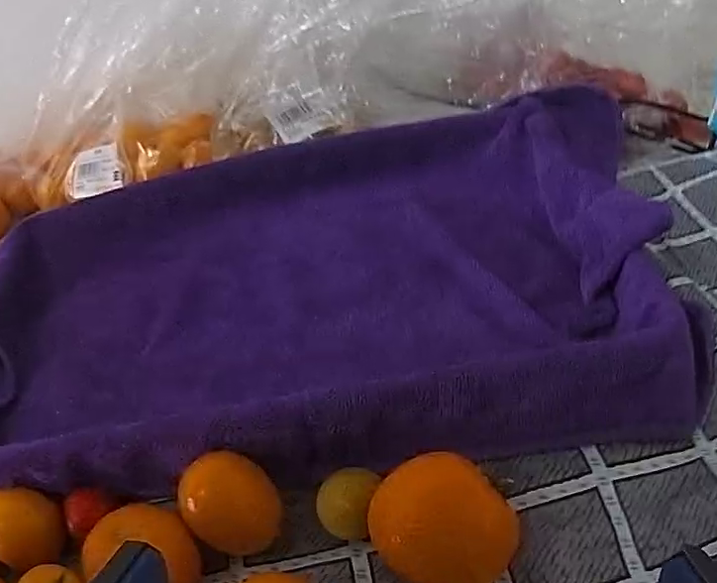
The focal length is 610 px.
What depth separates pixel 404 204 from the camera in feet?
1.08

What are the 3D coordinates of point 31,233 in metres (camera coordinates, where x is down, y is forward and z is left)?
(-0.043, 0.348, 0.207)

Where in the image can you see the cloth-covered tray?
(302, 300)

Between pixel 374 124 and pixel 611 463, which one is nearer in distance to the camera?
pixel 611 463

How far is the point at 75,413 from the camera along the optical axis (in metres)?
0.25

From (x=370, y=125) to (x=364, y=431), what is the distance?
0.24 metres

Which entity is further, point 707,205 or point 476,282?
point 707,205

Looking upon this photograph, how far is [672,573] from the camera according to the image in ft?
0.29

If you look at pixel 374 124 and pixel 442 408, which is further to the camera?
pixel 374 124

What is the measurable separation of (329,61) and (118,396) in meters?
0.23

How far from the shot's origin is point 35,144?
1.392ft

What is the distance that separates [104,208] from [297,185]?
12.0 cm

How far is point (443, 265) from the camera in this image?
0.28 m

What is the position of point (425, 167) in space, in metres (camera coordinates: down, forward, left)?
(-0.072, 0.346, -0.037)

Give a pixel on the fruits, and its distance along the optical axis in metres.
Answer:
(232,507), 0.176 metres

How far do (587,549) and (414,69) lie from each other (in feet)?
0.99

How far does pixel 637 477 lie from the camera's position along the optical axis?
0.590 ft

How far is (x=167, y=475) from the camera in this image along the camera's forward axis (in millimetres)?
194

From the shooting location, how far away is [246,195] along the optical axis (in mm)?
353
